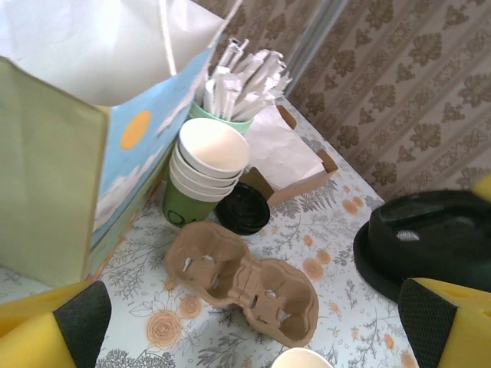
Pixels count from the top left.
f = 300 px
The green cup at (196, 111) is the goal: which vertical direction on screen gets the brown pulp carrier tray at (209, 258) there?
=> up
Quick check: is the end effector to the left of the green cup? Return a boolean.
=> false
Toward which side of the photo does the brown pulp carrier tray at (209, 258) have to be moved to sit in line with the gripper?
=> right
Moving 10 cm along the pointing direction, do the gripper's fingertips undershoot the green cup? Return a boolean.
=> true
The lid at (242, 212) is the goal: which vertical direction on screen gets the green cup there?
=> down
Looking at this image, if the gripper moves 10 cm forward, will the fingertips stop short of the lid? Return a boolean.
=> true
